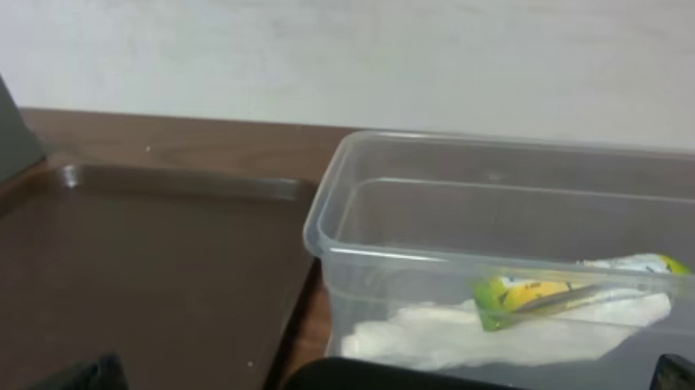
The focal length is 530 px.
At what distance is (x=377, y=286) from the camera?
25.8 centimetres

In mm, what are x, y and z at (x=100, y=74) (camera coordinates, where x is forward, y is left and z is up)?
(673, 303, 148)

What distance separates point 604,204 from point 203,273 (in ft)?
0.93

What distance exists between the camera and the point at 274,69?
2.029 feet

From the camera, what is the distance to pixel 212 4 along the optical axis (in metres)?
0.60

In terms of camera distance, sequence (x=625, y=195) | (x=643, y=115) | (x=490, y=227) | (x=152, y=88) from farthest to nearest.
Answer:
1. (x=152, y=88)
2. (x=643, y=115)
3. (x=490, y=227)
4. (x=625, y=195)

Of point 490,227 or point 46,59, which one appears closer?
point 490,227

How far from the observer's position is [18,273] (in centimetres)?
40.1

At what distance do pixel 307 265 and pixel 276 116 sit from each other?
29.9 cm

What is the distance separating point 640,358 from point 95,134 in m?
0.59

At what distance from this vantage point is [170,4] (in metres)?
0.61

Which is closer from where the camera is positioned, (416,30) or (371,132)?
(371,132)

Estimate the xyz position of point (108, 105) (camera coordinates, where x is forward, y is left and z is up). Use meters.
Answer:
(0.693, 0.302, 0.114)

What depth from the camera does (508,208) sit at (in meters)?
0.35

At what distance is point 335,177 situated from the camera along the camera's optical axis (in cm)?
29.6

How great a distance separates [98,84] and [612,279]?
0.64 m

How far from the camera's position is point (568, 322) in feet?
0.92

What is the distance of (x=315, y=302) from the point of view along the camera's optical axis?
0.36 meters

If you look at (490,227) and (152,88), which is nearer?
(490,227)

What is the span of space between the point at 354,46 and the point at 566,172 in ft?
1.06

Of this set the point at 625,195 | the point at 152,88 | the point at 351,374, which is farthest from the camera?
the point at 152,88

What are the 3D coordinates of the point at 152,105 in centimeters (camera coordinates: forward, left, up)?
(67.8, 24.1, 11.1)

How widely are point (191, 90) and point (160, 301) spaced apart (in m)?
0.35
